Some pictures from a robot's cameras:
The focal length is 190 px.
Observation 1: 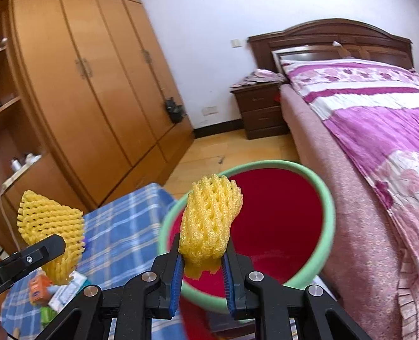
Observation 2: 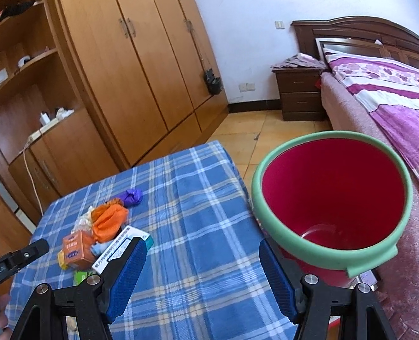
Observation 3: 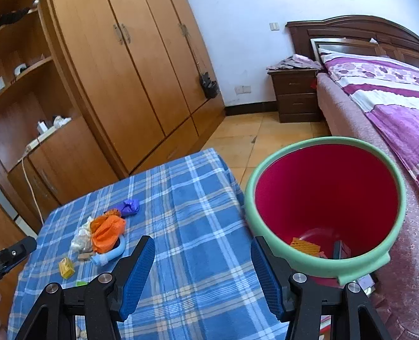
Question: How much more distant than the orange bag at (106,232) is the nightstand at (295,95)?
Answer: by 1299 mm

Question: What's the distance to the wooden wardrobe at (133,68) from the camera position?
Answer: 988 mm.

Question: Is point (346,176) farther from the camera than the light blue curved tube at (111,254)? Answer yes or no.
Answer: Yes.

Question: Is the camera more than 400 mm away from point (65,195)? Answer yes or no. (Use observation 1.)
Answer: Yes.

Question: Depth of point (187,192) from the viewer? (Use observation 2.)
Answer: Approximately 332 mm.

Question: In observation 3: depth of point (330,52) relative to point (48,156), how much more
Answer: Around 617 mm deeper.

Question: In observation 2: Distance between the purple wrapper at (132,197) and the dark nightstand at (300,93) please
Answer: They're about 1706 mm apart.

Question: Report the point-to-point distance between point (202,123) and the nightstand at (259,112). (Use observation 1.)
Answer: The distance is about 789 mm.

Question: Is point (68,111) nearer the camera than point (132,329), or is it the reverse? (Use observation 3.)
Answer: It looks like point (132,329) is nearer.

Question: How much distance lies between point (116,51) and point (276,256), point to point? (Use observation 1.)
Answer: Roughly 1623 mm.

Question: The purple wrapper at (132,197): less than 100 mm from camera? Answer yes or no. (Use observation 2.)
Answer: No.

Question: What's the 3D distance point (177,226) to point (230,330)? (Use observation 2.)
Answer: 169 mm

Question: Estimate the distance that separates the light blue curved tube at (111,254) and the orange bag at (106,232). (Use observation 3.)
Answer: 36 mm

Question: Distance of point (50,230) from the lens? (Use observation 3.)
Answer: Maybe 390 mm.

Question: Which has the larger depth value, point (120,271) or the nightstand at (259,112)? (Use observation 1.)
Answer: That's the nightstand at (259,112).

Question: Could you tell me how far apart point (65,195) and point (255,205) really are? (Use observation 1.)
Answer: Straight line: 964 mm.

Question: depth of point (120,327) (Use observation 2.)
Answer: Roughly 154 mm from the viewpoint.

